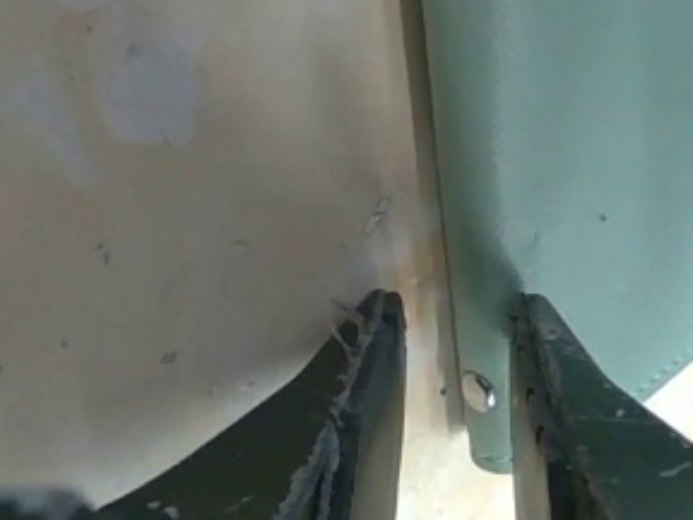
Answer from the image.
**Measure how far the surface at x=547, y=22 and the surface at x=167, y=39 are from each other.
(A) 0.050 meters
(B) 0.152 meters
(C) 0.087 meters**
(A) 0.050 meters

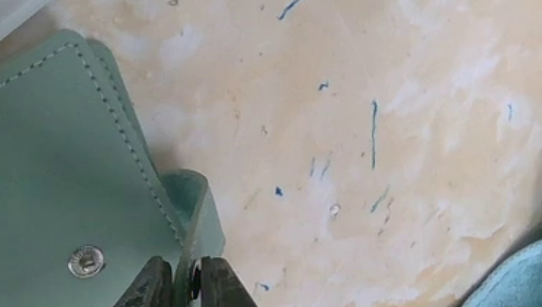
**Measure how far the surface at x=358, y=168 and the surface at x=422, y=160 are from each other.
(A) 0.018 meters
(B) 0.029 meters
(C) 0.048 meters
(D) 0.011 meters**
(B) 0.029 meters

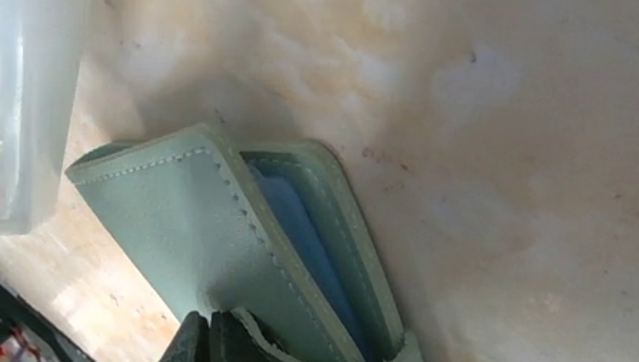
**Measure how far the surface at x=167, y=156 and the surface at x=292, y=298 are from each other.
(A) 0.034 meters
(B) 0.061 meters**
(A) 0.034 meters

